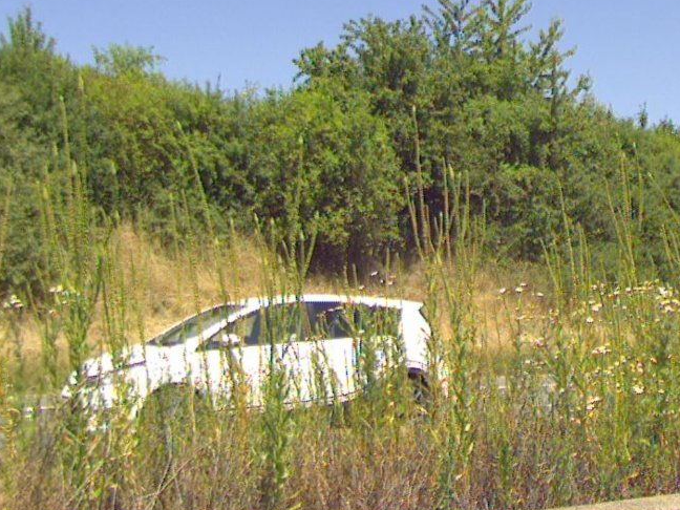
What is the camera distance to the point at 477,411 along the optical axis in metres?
3.99

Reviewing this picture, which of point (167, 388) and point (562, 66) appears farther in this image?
point (562, 66)

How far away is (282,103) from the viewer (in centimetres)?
2942

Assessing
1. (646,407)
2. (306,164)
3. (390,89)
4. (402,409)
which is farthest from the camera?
(390,89)

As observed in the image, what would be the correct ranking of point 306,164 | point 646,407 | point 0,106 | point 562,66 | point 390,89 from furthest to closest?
point 562,66
point 390,89
point 306,164
point 0,106
point 646,407

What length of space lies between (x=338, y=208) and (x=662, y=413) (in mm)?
24831

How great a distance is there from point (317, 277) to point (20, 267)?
7799mm

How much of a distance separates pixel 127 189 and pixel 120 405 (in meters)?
25.3

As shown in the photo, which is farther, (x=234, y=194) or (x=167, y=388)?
(x=234, y=194)

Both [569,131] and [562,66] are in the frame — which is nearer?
[569,131]

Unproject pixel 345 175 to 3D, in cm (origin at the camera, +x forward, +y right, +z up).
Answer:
(2875, 22, 209)

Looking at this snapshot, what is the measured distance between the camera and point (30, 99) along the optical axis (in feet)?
91.5

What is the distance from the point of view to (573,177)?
3199cm

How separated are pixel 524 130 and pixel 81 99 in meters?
13.8

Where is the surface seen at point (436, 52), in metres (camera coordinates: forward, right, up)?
(33.80, 3.19, 6.35)

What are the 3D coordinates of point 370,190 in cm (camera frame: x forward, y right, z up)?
(2814, 90, 169)

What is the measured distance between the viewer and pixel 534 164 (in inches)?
1293

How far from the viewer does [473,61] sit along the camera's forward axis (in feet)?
112

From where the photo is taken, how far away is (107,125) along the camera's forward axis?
2767cm

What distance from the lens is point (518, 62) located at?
34.5m

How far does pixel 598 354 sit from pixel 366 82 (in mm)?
27771

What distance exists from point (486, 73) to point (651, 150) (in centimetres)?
676

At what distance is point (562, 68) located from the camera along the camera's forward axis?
33060 millimetres
